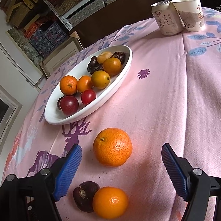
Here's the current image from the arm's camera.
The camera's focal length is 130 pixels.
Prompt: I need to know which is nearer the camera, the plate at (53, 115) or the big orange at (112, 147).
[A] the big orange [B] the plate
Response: [A] the big orange

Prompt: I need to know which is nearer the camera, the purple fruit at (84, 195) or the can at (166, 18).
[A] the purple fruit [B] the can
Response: [A] the purple fruit

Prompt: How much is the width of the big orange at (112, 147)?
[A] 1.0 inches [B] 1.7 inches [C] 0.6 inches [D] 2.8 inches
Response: [B] 1.7 inches

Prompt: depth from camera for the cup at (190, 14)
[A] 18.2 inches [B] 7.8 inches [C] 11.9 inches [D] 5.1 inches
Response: [B] 7.8 inches

